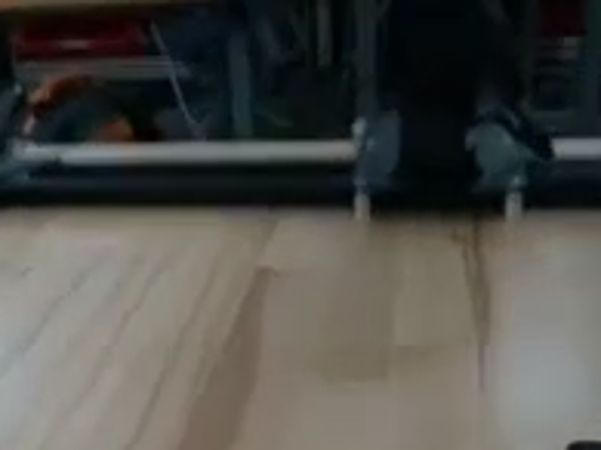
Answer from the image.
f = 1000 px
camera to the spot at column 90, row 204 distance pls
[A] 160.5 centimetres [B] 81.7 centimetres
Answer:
B
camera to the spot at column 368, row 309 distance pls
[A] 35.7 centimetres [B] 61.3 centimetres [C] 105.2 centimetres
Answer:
B
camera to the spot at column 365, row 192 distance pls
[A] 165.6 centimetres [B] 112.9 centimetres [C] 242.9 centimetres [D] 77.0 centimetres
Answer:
D
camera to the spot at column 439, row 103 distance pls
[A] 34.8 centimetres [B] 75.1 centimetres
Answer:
B
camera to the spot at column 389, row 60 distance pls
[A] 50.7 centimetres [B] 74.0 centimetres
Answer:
B
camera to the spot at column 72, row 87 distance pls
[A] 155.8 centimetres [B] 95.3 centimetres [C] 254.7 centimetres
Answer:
C
